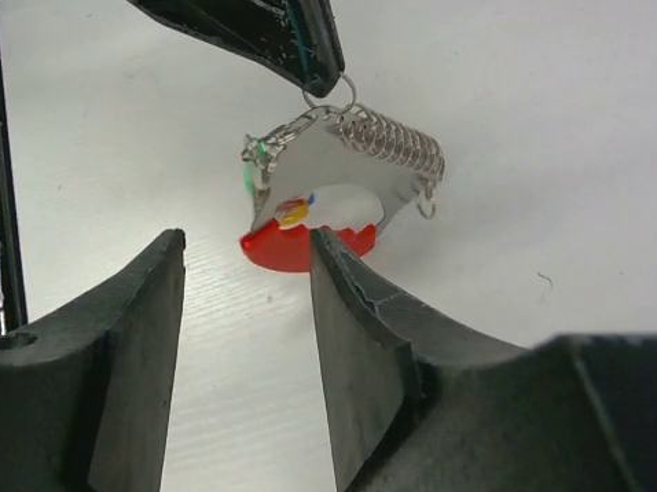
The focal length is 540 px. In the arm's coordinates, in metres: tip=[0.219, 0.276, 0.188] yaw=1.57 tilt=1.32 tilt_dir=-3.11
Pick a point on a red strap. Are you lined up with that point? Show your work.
Red strap: at (274, 248)
Spot straight below the gripper: (286, 333)
Offset right in the image ≈ 0.000 m
Offset up in the image ≈ 0.027 m
Image right, in the arm's axes = (cos(yaw), sin(yaw)) = (cos(1.57), sin(1.57)) = (0.001, 1.000)
Image up, in the arm's axes = (-sin(yaw), cos(yaw)) = (-1.000, 0.001)
Move = offset right × image right + offset up × image up = 0.000 × (0.001, 1.000) + 0.027 × (-1.000, 0.001) = (-0.027, 0.000) m
New position = tip + move = (0.219, 0.276) + (-0.027, 0.000) = (0.192, 0.276) m
Length of the move = √((-0.027)² + 0.000²) = 0.027 m
Lined up (within 0.02 m)? 0.027 ≥ 0.02, so no
